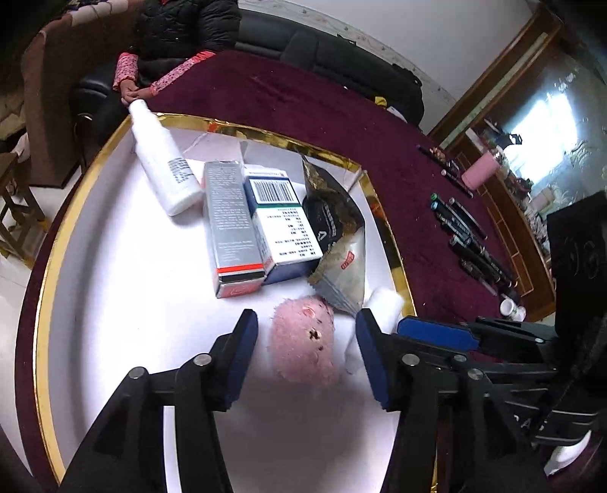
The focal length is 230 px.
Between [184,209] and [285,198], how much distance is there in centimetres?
7.3

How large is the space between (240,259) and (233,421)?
9.9 centimetres

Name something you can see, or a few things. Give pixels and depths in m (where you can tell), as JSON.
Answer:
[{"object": "blue-and-white box", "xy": [283, 227], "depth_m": 0.152}, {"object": "small white bottle", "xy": [383, 303], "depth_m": 0.157}, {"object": "pink fluffy ball", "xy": [304, 344], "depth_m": 0.126}, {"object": "large white bottle", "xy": [163, 167], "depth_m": 0.131}, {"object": "pink cup", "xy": [479, 174], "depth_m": 0.515}, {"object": "sofa", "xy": [269, 36]}]

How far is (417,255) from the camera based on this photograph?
0.265 metres

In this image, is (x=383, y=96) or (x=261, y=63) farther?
(x=383, y=96)

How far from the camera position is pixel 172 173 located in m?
0.133

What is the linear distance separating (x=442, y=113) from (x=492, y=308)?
1.776m

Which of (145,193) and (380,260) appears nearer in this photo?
(145,193)

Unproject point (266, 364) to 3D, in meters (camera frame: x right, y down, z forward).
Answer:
(-0.023, 0.068, 0.135)

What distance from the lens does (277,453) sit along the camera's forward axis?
10.7cm

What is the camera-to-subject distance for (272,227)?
14.9 centimetres

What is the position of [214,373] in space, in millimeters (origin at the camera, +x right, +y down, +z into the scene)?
(-32, 42, 73)

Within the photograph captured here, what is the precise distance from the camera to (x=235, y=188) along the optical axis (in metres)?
0.156

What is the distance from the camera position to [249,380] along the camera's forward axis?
12.5cm

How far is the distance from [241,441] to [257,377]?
0.147 ft

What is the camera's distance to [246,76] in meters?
0.325

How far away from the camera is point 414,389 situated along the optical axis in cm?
6.2
